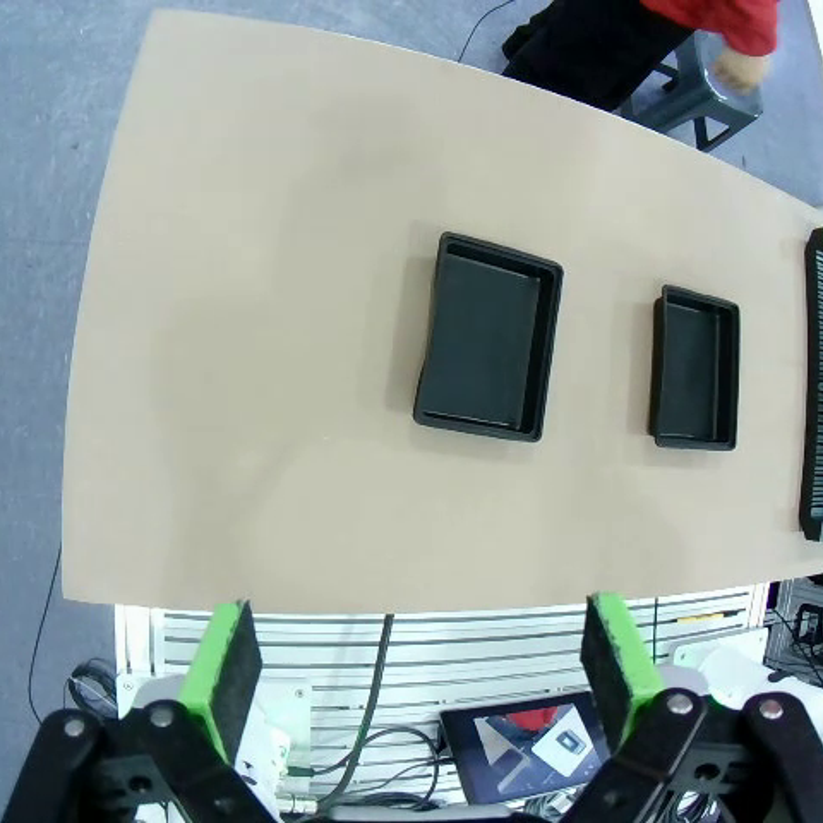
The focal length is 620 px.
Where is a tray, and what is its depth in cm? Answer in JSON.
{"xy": [494, 292], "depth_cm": 62.9}
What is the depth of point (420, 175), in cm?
59.9
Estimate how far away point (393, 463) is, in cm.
59.8
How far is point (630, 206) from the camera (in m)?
0.690
